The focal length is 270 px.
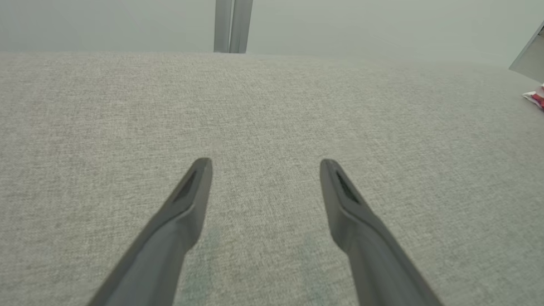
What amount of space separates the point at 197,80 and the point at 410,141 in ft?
0.606

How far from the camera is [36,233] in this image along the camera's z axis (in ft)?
0.368

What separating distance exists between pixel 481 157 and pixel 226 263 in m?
0.221

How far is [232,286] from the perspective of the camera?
11.4 centimetres

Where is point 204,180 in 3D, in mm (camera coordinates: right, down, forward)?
(-23, 9, 94)

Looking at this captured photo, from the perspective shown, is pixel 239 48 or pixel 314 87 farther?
pixel 239 48

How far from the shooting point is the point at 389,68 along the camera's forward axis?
0.365 m

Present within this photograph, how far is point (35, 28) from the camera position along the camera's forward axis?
1.500 ft

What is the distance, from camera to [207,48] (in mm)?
592

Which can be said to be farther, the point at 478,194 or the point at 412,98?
the point at 412,98

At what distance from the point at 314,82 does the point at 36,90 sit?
23.3 centimetres

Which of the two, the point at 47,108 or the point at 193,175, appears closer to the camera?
the point at 193,175

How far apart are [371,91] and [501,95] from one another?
21.8cm

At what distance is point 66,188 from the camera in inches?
5.15

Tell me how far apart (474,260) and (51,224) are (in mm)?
214

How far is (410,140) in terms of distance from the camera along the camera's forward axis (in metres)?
0.223

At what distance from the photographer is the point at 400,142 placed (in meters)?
0.217

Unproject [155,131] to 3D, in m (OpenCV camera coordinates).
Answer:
(-0.076, -0.014, 0.174)

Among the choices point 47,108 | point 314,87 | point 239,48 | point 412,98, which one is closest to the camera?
point 47,108

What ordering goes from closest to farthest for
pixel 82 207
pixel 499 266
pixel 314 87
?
pixel 82 207 < pixel 499 266 < pixel 314 87

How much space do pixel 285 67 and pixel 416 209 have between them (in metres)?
0.194

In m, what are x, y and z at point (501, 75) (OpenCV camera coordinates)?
(0.376, -0.127, 0.452)

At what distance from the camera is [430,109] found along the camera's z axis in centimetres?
27.4
